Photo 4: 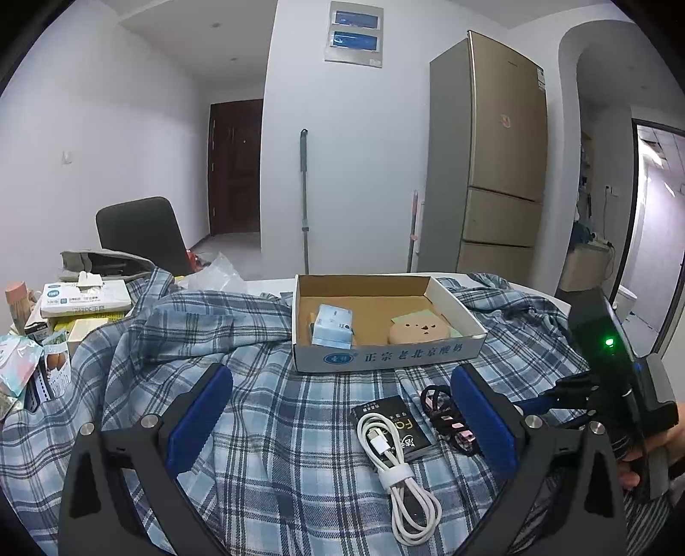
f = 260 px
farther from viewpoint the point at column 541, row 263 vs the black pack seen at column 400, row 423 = The point at column 541, row 263.
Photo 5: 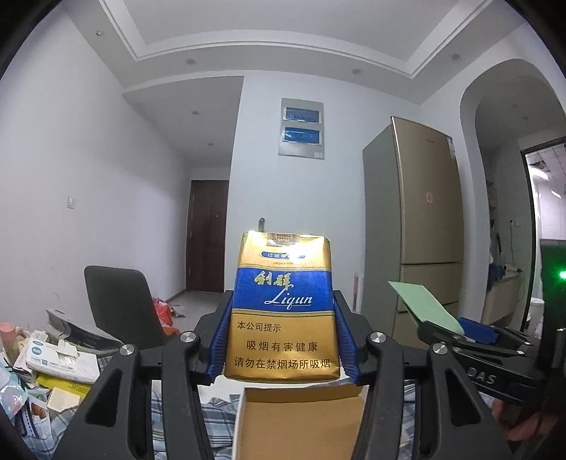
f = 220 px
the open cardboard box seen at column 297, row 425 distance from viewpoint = 263 millimeters.
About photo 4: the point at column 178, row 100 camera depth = 1991 millimeters.
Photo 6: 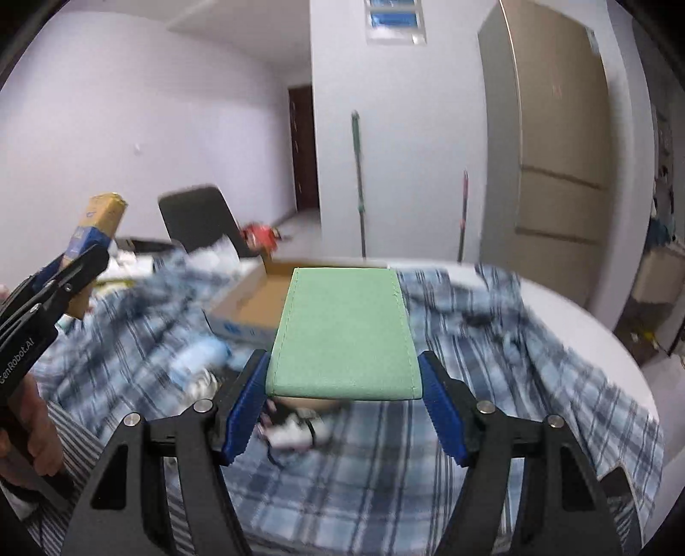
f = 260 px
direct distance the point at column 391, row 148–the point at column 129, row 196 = 1720 millimeters.
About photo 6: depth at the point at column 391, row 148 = 1247 millimeters.
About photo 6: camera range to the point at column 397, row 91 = 1086 millimeters.
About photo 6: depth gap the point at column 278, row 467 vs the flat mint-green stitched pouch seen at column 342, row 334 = 51 millimeters.
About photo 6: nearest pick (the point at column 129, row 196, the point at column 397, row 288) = The point at column 397, row 288.
